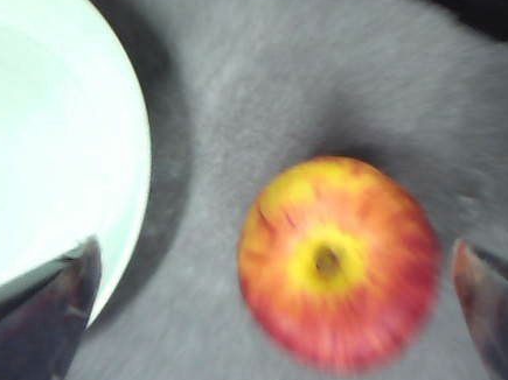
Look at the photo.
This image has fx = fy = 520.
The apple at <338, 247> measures 7 cm across.
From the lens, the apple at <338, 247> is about 17 cm away.
